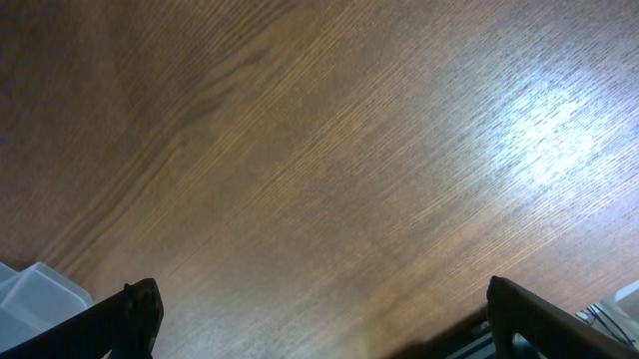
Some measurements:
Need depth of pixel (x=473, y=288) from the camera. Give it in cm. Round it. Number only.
31

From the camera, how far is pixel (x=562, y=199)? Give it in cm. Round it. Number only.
27

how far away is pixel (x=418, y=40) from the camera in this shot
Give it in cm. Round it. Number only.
23

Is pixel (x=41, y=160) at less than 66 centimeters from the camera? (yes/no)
yes

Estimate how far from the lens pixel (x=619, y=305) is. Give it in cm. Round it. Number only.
31

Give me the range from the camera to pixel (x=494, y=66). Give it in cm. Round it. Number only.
23

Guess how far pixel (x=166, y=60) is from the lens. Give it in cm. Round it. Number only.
24

